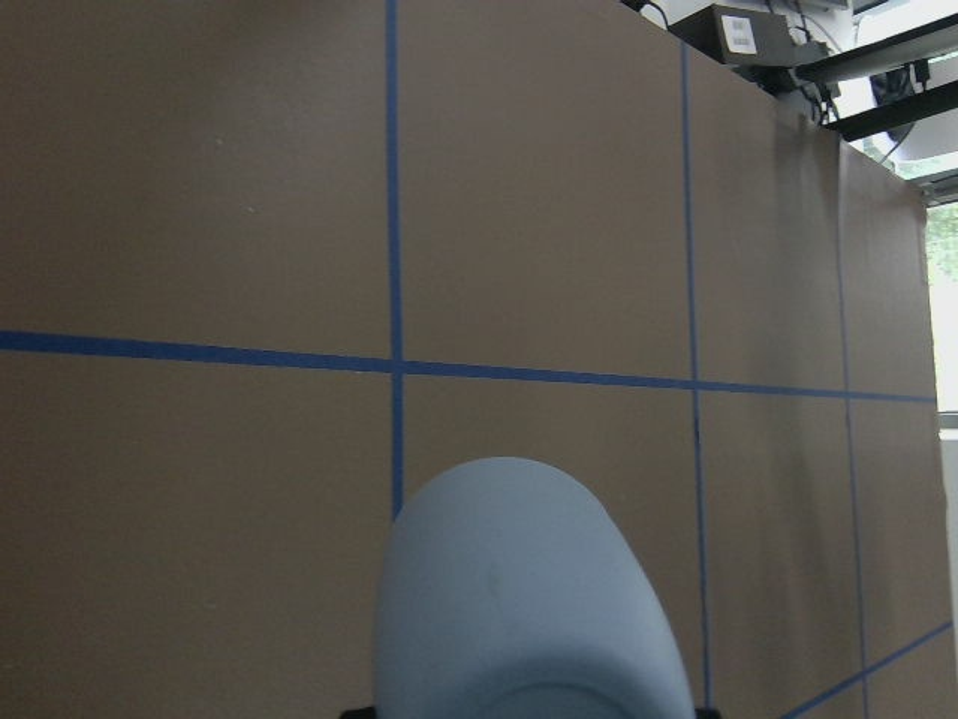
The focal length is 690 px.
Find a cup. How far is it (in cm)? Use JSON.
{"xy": [524, 614], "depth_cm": 14.1}
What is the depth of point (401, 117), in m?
0.537
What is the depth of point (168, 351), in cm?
41.8
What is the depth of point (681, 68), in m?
0.787
